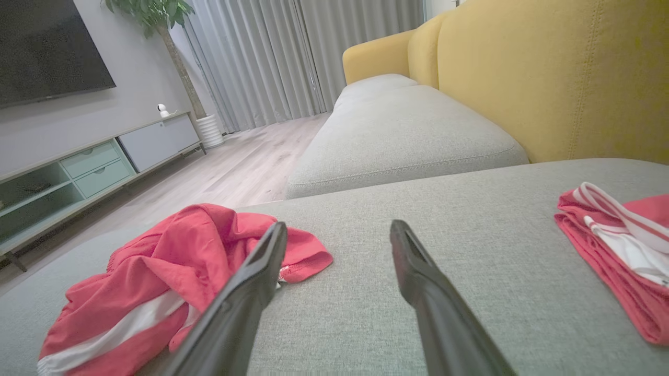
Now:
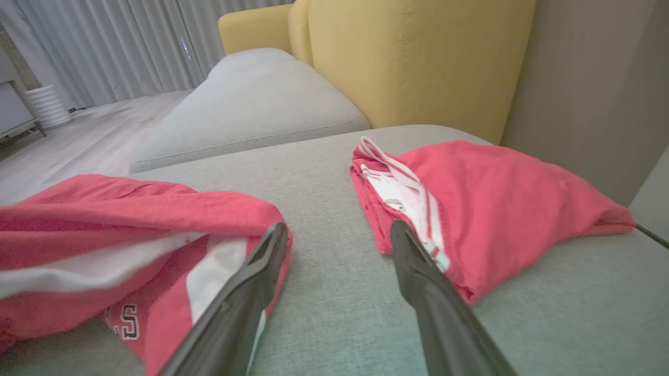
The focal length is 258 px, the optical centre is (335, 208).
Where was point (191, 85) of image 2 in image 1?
[313, 113]
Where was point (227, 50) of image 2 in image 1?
[348, 79]
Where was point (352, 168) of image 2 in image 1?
[561, 216]
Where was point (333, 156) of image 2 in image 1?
[519, 197]
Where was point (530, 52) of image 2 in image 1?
out of view
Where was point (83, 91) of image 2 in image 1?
[233, 119]
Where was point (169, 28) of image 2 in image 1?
[300, 64]
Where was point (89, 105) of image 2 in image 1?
[236, 130]
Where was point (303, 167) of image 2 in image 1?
[487, 209]
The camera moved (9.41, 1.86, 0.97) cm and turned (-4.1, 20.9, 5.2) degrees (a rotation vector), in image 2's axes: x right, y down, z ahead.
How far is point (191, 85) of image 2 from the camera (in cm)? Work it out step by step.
In image 1: (313, 113)
Lens distortion: small
With the camera's turn undone = (313, 113) rotated by (4.1, -20.9, -5.2) degrees = (197, 86)
Parallax in x = 197 - 191 = 6 px, too small to triangulate
Depth ≈ 311.2 cm
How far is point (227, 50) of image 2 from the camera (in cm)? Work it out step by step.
In image 1: (348, 79)
Lens distortion: small
With the camera's turn undone = (348, 79) rotated by (4.1, -20.9, -5.2) degrees = (235, 50)
Parallax in x = 235 - 227 = 8 px, too small to triangulate
Depth ≈ 238.6 cm
